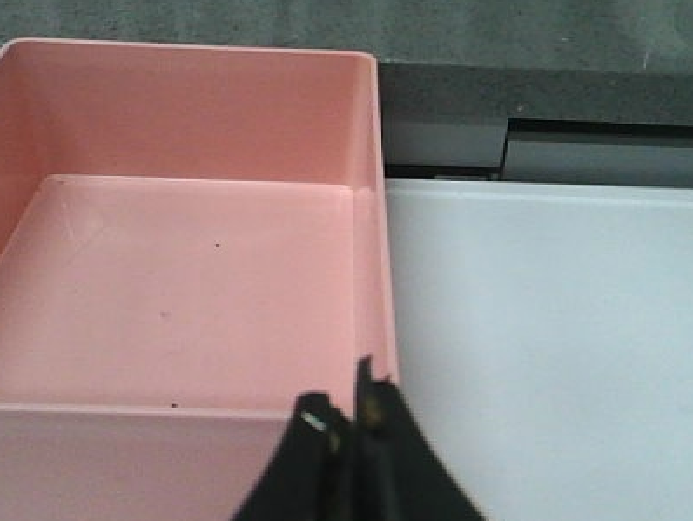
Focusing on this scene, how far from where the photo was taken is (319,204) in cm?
59.1

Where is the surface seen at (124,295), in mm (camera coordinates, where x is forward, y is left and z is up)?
(506, 131, -20)

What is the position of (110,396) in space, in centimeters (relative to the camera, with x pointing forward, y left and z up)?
(44.3, 12.1, -6.9)

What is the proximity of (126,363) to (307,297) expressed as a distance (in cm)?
11.3

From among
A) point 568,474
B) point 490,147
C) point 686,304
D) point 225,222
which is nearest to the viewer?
point 568,474

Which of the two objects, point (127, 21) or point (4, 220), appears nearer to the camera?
point (4, 220)

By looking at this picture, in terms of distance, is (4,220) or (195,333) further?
(4,220)

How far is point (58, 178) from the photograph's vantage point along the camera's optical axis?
1.966 feet

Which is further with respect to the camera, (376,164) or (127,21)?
(127,21)

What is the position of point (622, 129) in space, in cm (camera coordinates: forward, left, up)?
(62.5, -20.1, 9.5)

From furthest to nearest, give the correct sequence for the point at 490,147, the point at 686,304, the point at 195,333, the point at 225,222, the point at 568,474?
the point at 490,147 > the point at 225,222 > the point at 686,304 > the point at 195,333 > the point at 568,474

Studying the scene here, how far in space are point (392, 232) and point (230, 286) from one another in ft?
0.396

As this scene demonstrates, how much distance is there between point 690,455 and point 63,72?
43.4 centimetres

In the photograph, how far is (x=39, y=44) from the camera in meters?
0.544

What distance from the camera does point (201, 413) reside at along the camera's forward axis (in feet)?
1.011

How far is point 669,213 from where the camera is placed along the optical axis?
0.608 m

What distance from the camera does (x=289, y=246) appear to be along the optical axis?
55.2cm

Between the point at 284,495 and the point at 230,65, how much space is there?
495mm

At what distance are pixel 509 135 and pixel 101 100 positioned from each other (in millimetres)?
287

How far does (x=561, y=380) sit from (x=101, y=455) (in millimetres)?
257

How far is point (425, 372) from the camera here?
1.550 ft

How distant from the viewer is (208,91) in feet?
1.854

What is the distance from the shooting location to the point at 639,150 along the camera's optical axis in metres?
0.625
